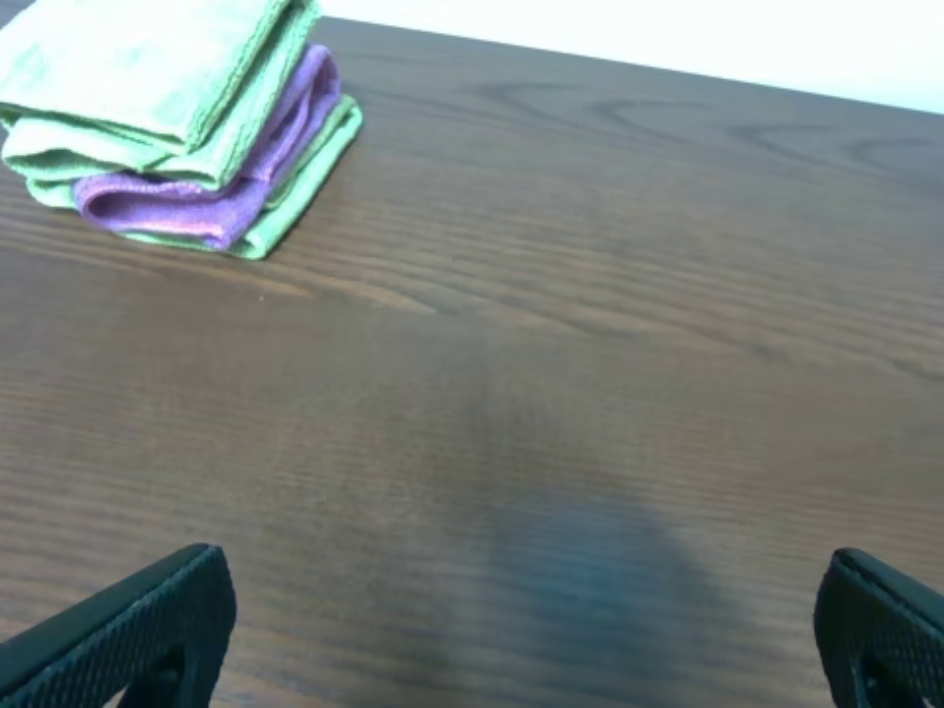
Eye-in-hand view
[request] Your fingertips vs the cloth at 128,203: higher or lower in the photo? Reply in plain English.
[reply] The fingertips are lower in the photo.
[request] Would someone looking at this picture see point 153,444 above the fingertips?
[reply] Yes.
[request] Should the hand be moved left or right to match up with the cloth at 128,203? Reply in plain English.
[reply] The side of the gripper that the cloth at 128,203 is on is the left.
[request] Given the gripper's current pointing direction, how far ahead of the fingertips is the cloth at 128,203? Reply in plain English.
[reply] The along-axis distance from the fingertips to the cloth at 128,203 works out to 22.6 cm.
